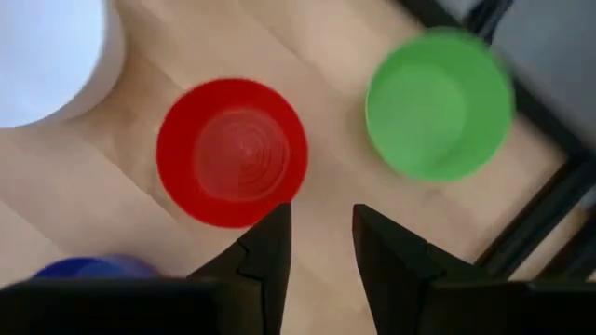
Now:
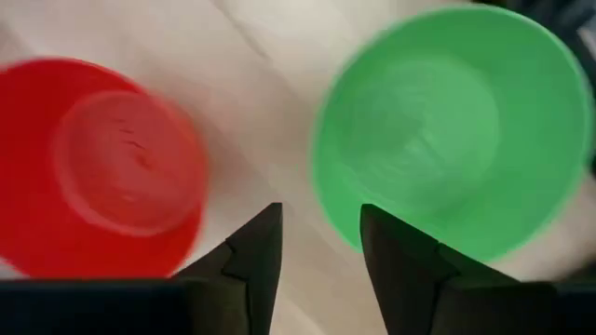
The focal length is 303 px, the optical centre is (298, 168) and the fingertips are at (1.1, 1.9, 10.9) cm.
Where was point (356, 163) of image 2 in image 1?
[385, 132]
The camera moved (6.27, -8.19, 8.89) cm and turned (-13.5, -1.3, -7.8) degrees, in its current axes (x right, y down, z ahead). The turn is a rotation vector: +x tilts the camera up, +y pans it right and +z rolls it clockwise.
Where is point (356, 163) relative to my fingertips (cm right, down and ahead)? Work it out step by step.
Same point in image 1: (385, 132)
Lens distortion: small
With the camera's turn undone = (385, 132) rotated by (13.5, 1.3, 7.8) degrees = (407, 70)
Parallax in y = 70 − 163 = -93 px
Pixels from centre = 70 − 168 = -98 px
Depth = (focal length × move down − pixels from centre × move ahead) / parallax = (303 × (-8.19) − (-98) × 8.89) / (-93) = (-2481.57 − (-871.22)) / (-93) = -1610.35 / (-93) = 17.3 cm
Right of the camera = (x − centre x) × depth / focal length = (356 − 298) × 17.3 / 303 = 3.3 cm
Down from the camera = (y − centre y) × depth / focal length = (163 − 168) × 17.3 / 303 = -0.3 cm
From the fingertips = (right, down, depth) − fingertips = (3.3, -0.3, 17.3) − (1.1, 1.9, 10.9) = (2.2, -2.2, 6.4) cm
Between the fingers? no
